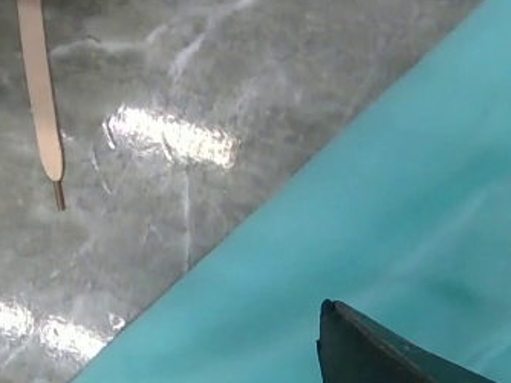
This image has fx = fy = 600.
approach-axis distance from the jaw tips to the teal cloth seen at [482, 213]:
8.3 cm
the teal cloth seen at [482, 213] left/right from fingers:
13.1 cm to the right
